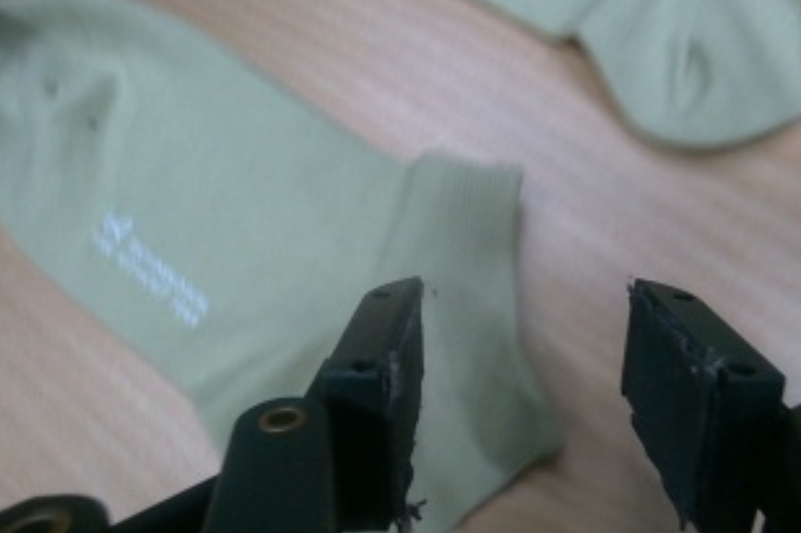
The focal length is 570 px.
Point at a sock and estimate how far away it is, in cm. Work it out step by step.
Position in the image: (209, 214)
Endpoints: (183, 388), (315, 114)
Span in pixels = √((315 − 183)² + (388 − 114)²) = 304 px
True span ≈ 8.2 cm
Depth = focal length × true span / span in pixels = 570 × 8.2 / 304 = 15.4 cm
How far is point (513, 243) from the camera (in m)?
0.143
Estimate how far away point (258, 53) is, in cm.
17.0
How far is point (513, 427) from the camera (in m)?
0.127
